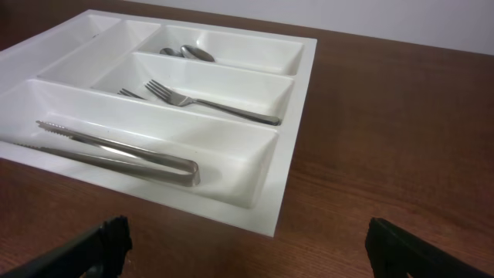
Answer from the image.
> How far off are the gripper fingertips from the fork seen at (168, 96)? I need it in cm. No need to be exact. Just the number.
29
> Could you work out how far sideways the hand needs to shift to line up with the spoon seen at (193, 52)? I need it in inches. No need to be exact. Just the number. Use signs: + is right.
-3
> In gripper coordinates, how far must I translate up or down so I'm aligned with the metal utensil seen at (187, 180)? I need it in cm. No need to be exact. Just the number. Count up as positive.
-8
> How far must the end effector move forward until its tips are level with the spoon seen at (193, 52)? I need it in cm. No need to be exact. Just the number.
36
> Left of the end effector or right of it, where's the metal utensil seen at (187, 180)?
left
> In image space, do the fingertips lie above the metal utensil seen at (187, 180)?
no
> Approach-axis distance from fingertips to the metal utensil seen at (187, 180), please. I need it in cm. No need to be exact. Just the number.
14
